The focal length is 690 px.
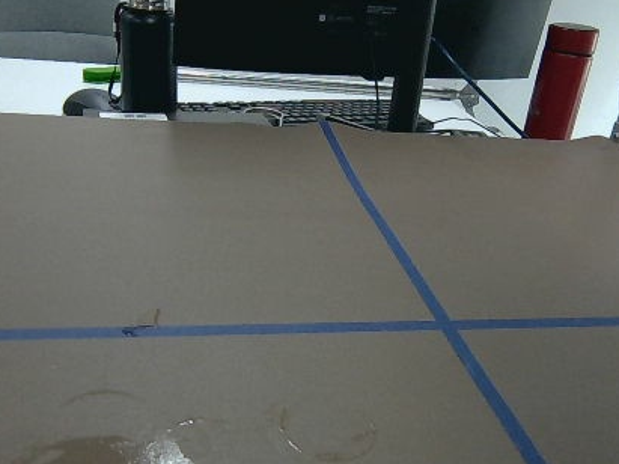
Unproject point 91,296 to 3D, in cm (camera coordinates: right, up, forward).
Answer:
(-13.1, -3.9, 42.1)

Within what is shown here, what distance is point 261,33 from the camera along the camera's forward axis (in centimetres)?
84.6

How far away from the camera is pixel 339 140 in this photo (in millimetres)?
738

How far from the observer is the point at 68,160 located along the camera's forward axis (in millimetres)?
613

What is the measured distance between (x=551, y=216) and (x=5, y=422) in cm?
47.2

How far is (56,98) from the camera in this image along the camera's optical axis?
111.6 cm

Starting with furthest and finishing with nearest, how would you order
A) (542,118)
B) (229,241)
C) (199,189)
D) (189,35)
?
1. (542,118)
2. (189,35)
3. (199,189)
4. (229,241)

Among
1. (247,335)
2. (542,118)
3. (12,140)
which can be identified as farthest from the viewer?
(542,118)

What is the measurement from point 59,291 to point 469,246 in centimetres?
29.9

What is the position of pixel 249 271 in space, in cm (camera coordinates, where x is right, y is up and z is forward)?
(-4.0, -2.7, 46.7)

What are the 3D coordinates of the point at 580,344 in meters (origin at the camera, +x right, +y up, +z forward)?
(0.169, -0.070, 0.427)

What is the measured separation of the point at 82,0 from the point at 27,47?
0.717ft

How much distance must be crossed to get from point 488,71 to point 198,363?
2.467 feet

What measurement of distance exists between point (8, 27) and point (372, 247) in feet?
6.352

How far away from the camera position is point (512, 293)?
0.476 metres

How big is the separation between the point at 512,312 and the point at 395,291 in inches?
3.07

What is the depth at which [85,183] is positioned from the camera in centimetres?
57.2

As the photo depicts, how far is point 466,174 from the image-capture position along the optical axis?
688mm

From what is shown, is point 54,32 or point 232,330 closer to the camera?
point 232,330

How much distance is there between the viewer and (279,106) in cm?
115.5

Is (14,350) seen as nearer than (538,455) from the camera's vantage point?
No

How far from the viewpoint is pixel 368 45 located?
2.941ft

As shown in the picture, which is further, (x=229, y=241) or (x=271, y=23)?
(x=271, y=23)
